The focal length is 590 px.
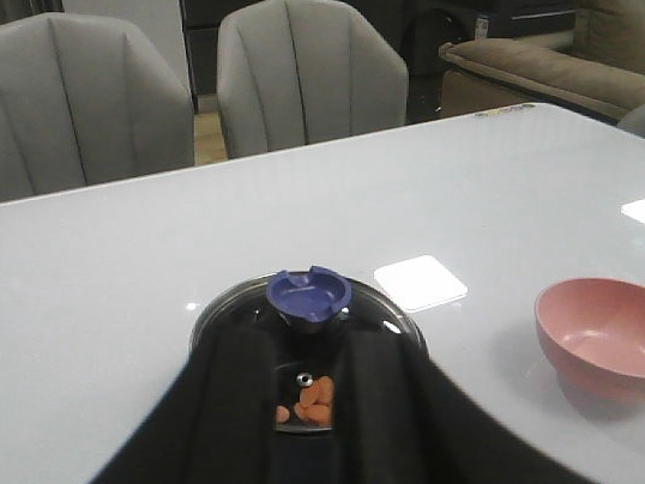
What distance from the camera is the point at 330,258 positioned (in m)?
0.708

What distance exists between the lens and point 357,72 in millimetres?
1418

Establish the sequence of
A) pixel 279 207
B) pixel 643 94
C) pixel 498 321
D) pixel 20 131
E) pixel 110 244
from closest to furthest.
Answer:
1. pixel 498 321
2. pixel 110 244
3. pixel 279 207
4. pixel 20 131
5. pixel 643 94

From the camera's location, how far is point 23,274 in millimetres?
689

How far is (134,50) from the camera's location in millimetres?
1246

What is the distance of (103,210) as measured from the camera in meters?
0.827

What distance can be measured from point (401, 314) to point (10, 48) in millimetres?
1085

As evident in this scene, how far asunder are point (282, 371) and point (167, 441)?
0.341 metres

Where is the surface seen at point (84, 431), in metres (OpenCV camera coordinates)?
(-0.197, 0.157, 0.489)

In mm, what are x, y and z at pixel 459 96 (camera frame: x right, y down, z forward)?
(444, -472, 1912)

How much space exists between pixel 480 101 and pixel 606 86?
0.402 meters

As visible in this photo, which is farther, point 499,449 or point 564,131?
point 564,131

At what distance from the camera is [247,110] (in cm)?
130.8

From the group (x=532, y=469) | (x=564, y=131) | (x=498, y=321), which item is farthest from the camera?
(x=564, y=131)

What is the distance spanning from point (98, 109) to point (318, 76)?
513mm

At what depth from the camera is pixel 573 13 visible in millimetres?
2039

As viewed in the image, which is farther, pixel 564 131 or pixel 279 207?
pixel 564 131

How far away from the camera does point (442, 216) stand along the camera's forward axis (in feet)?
2.598

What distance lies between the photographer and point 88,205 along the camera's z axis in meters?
0.839

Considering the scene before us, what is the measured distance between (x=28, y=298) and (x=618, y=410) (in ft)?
1.952

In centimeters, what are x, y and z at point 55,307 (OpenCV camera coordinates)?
(-28.9, 7.1, 63.6)

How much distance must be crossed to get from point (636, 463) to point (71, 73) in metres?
1.219
